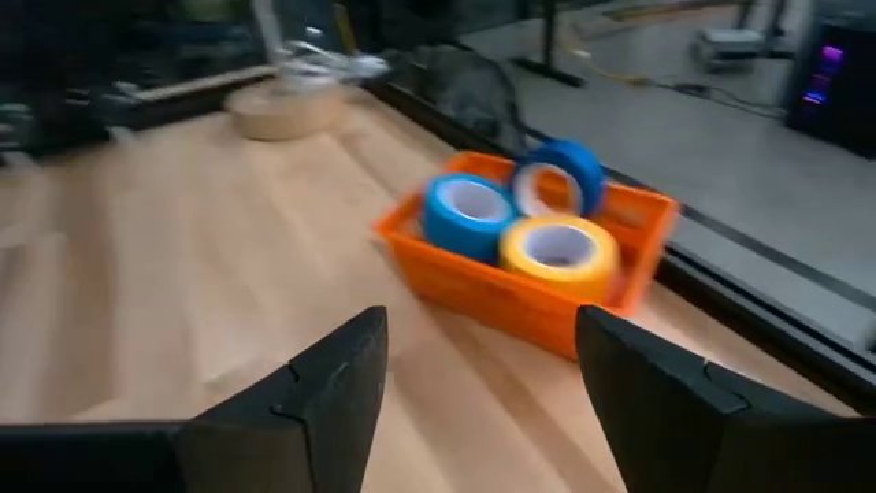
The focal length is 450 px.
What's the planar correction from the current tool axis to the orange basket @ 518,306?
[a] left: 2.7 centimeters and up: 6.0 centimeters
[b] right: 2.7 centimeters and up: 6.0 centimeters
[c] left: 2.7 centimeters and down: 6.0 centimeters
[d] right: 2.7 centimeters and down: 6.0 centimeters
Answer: [d] right: 2.7 centimeters and down: 6.0 centimeters
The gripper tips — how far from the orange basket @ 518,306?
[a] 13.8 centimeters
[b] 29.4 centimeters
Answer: [a] 13.8 centimeters
